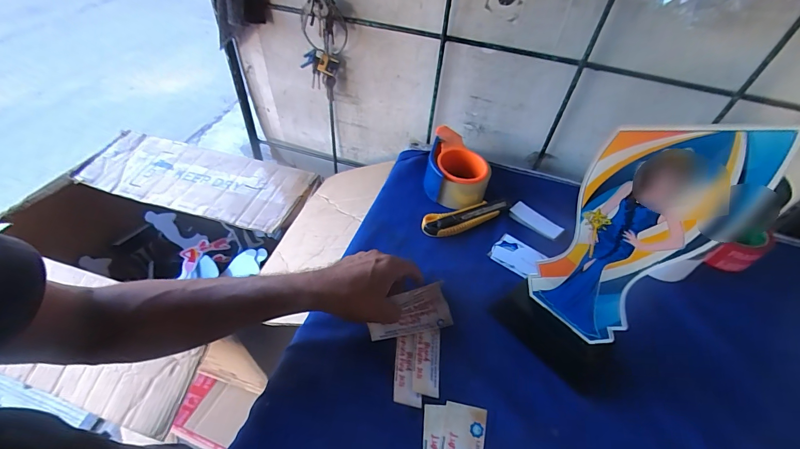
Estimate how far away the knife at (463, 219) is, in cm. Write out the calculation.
Opposite edges: (421, 227), (506, 208)
True size across the view: about 13.4 cm
Apparent size = sqrt((506 - 421)^2 + (227 - 208)^2) = 87 px
Focal length: about 360 px
Distance from the camera = focal length * true size / apparent size = 360 * 13.4 / 87 = 55.4 cm
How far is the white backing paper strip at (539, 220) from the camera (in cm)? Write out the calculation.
Opposite edges: (511, 206), (558, 236)
True size across the view: about 8.6 cm
Apparent size = sqrt((558 - 511)^2 + (236 - 206)^2) = 56 px
Distance from the camera = focal length * true size / apparent size = 360 * 8.6 / 56 = 55.3 cm
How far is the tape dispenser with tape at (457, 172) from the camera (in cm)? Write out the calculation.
Opposite edges: (448, 126), (448, 208)
True size across the view: about 13.7 cm
Apparent size = 208 - 126 = 82 px
Distance from the camera = focal length * true size / apparent size = 360 * 13.7 / 82 = 60.1 cm
